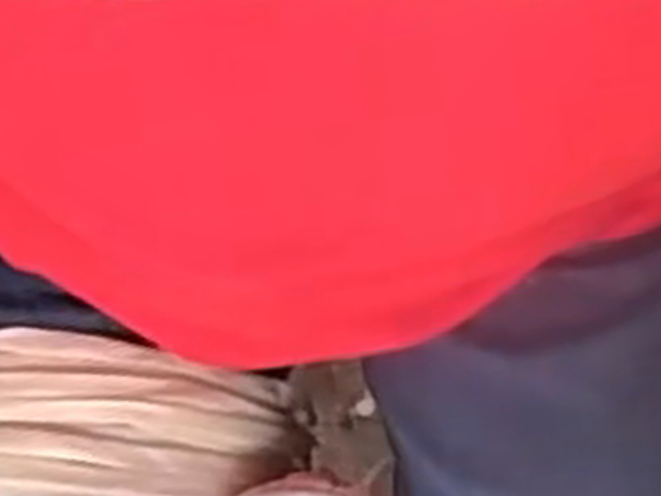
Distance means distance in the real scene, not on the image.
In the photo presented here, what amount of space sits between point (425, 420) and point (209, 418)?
0.076 m

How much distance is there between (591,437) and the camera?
475 millimetres

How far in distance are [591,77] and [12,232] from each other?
0.201 meters

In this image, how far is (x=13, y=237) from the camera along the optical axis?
1.493 ft

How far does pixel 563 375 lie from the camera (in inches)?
18.86

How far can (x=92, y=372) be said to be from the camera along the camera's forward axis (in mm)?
498

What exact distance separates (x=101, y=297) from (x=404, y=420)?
0.389 ft

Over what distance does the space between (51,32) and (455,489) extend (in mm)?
224

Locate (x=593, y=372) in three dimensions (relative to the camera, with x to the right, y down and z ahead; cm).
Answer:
(8.6, 4.1, 47.8)

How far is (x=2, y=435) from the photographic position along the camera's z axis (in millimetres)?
493

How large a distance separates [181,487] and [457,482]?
0.095 m

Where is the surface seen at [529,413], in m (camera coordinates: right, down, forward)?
(0.065, 0.054, 0.481)

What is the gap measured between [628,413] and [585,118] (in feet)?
0.538

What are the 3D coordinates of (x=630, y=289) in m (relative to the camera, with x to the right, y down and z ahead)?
(0.099, 0.014, 0.478)

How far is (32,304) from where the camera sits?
0.498 m

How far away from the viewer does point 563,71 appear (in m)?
0.324

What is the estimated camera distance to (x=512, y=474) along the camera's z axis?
1.576ft

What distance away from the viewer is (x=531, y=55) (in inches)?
12.63
